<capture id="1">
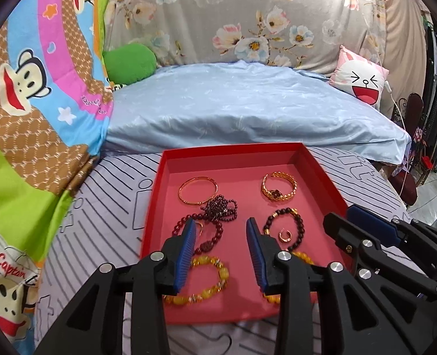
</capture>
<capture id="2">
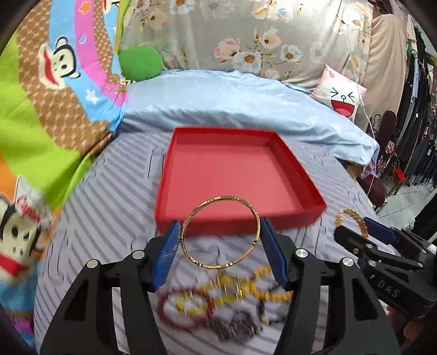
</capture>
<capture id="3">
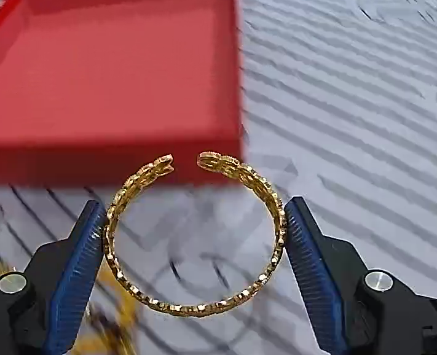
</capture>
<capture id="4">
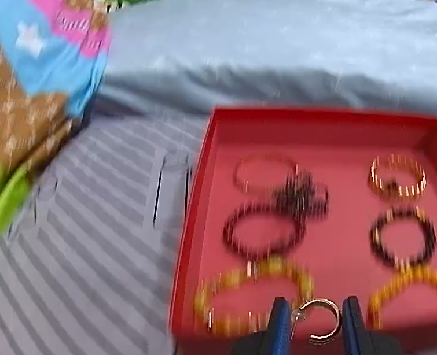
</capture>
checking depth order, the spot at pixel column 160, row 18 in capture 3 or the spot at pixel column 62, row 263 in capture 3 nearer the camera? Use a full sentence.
Depth-wise, of the spot at pixel column 160, row 18 in capture 3 and the spot at pixel column 62, row 263 in capture 3, the nearer is the spot at pixel column 62, row 263 in capture 3.
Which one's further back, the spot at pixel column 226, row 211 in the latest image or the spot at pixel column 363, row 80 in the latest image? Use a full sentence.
Of the spot at pixel column 226, row 211 in the latest image and the spot at pixel column 363, row 80 in the latest image, the more distant from the viewpoint is the spot at pixel column 363, row 80 in the latest image.
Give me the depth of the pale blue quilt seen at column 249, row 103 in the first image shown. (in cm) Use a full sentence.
The depth of the pale blue quilt seen at column 249, row 103 in the first image shown is 46.7 cm.
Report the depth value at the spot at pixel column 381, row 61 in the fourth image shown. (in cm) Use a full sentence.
The estimated depth of the spot at pixel column 381, row 61 in the fourth image shown from the camera is 50.7 cm.
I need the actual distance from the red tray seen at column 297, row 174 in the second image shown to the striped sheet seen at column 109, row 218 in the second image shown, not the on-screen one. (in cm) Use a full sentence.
The distance of the red tray seen at column 297, row 174 in the second image shown from the striped sheet seen at column 109, row 218 in the second image shown is about 34.0 cm.
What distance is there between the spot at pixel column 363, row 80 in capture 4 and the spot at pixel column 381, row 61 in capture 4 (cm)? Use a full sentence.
The spot at pixel column 363, row 80 in capture 4 and the spot at pixel column 381, row 61 in capture 4 sit about 8.9 cm from each other.
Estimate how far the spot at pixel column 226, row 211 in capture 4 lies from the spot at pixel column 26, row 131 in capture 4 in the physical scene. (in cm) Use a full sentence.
Going straight from the spot at pixel column 26, row 131 in capture 4 to the spot at pixel column 226, row 211 in capture 4 covers 26.5 cm.
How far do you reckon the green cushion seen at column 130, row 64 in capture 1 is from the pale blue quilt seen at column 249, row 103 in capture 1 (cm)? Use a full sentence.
The estimated distance from the pale blue quilt seen at column 249, row 103 in capture 1 to the green cushion seen at column 130, row 64 in capture 1 is 75.0 cm.
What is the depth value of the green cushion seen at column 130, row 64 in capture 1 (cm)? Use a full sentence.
Measured from the camera, the green cushion seen at column 130, row 64 in capture 1 is 73.8 cm away.
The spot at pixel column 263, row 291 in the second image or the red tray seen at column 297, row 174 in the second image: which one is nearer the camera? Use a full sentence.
Looking at the spot at pixel column 263, row 291 in the second image and the red tray seen at column 297, row 174 in the second image, what sits nearer the lens is the spot at pixel column 263, row 291 in the second image.
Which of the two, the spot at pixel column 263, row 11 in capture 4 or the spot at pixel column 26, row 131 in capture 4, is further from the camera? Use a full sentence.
As for the spot at pixel column 263, row 11 in capture 4 and the spot at pixel column 26, row 131 in capture 4, the farther away is the spot at pixel column 263, row 11 in capture 4.
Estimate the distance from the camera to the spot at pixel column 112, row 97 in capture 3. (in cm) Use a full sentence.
The depth of the spot at pixel column 112, row 97 in capture 3 is 28.3 cm.
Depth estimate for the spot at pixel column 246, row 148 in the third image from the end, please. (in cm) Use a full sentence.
In camera coordinates, the spot at pixel column 246, row 148 in the third image from the end has a depth of 39.9 cm.
